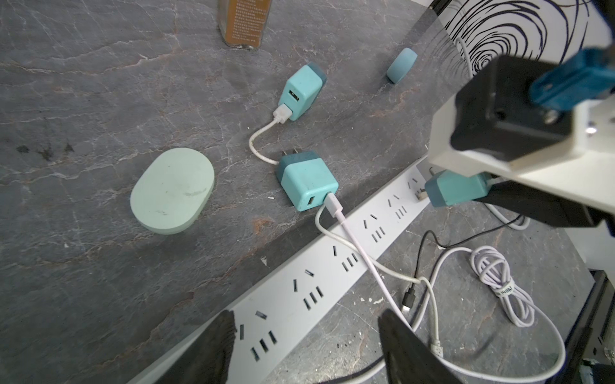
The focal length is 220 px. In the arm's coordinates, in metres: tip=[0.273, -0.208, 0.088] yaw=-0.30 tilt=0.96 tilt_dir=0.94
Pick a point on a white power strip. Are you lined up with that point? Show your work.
White power strip: at (291, 299)
Spot straight below the gripper: (271, 309)
Gap right in the picture ≈ 0.013 m
Gap up in the picture ≈ 0.005 m
Picture right, in the arm's axes = (cos(yaw), sin(yaw)) = (cos(-0.30), sin(-0.30)) = (0.955, -0.296)
Picture up, in the arm's axes = (-sin(yaw), cos(yaw)) = (0.296, 0.955)
Move = gap right × picture right + gap up × picture up = 0.013 × (0.955, -0.296) + 0.005 × (0.296, 0.955) = (0.014, 0.001) m
Target = tip + move = (0.273, -0.208) + (0.014, 0.001) = (0.287, -0.207) m
Length of the move = √(0.014² + 0.001²) = 0.014 m
Lined up (within 0.02 m)? 0.014 < 0.02, so yes
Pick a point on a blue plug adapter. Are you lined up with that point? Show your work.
Blue plug adapter: at (304, 84)
Spot straight below the gripper: (271, 309)
Gap right in the picture ≈ 0.018 m
Gap up in the picture ≈ 0.186 m
Picture right, in the arm's axes = (cos(yaw), sin(yaw)) = (cos(-0.30), sin(-0.30)) = (0.955, -0.296)
Picture up, in the arm's axes = (-sin(yaw), cos(yaw)) = (0.296, 0.955)
Move = gap right × picture right + gap up × picture up = 0.018 × (0.955, -0.296) + 0.186 × (0.296, 0.955) = (0.072, 0.172) m
Target = tip + move = (0.273, -0.208) + (0.072, 0.172) = (0.345, -0.036) m
Length of the move = √(0.072² + 0.172²) = 0.186 m
Lined up (within 0.02 m)? 0.186 ≥ 0.02, so no
